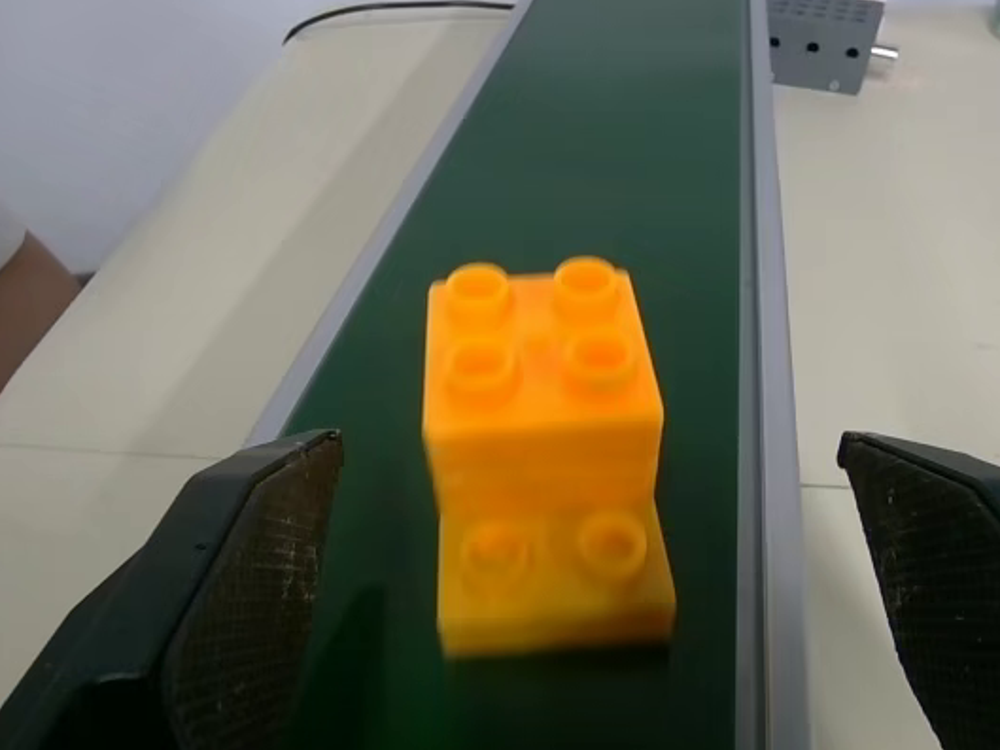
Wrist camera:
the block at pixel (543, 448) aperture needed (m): 0.029
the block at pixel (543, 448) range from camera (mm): 92
